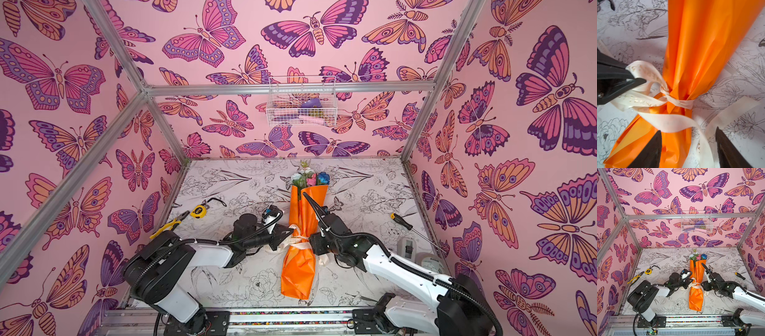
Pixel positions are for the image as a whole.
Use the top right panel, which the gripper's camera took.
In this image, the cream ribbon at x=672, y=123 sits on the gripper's left.
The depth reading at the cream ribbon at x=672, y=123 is 13.9 cm.
